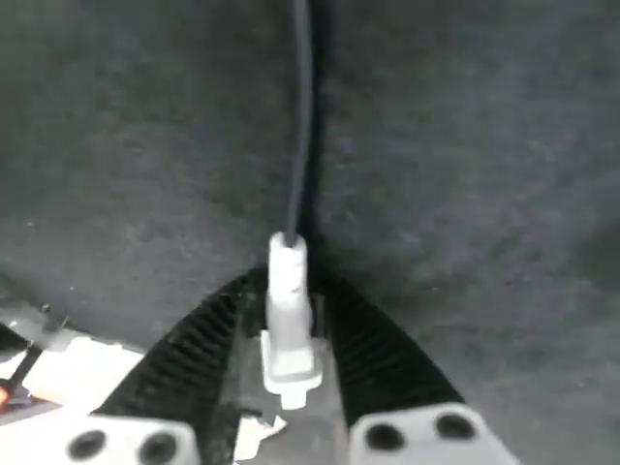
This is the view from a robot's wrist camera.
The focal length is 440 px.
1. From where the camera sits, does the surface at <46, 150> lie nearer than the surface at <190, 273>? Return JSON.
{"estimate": true}
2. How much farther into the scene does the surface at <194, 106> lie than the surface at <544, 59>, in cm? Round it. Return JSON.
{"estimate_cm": 2}
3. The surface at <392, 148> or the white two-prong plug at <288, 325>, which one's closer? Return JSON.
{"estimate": "surface at <392, 148>"}
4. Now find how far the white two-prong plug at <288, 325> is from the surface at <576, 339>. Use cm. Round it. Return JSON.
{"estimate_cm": 7}
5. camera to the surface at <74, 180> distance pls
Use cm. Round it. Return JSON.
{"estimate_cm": 11}
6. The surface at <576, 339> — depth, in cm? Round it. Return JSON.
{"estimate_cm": 11}
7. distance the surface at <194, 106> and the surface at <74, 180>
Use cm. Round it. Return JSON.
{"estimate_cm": 5}
